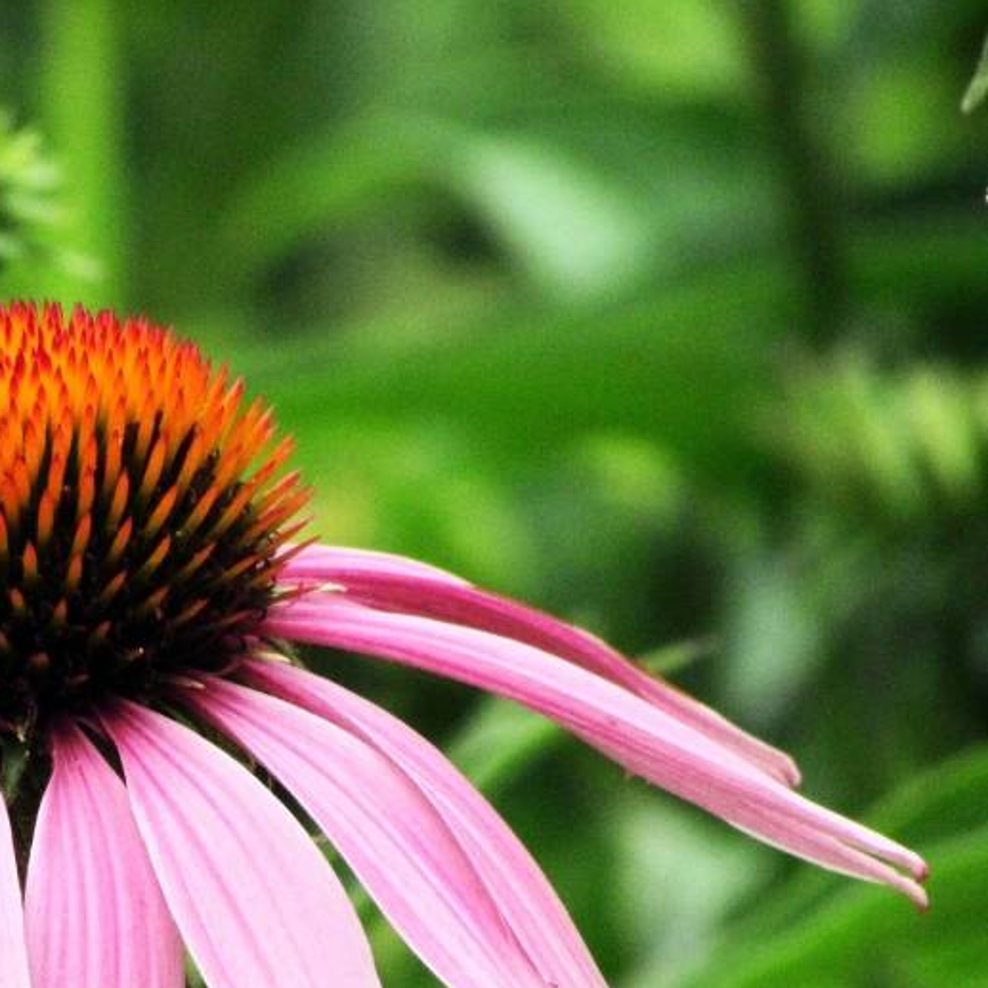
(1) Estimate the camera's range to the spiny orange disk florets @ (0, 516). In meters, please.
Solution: About 0.257 meters.
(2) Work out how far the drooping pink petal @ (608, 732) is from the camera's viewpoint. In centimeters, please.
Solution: About 23.3 centimeters.
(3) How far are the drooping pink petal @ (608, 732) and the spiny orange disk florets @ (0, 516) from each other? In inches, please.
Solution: About 1.6 inches.
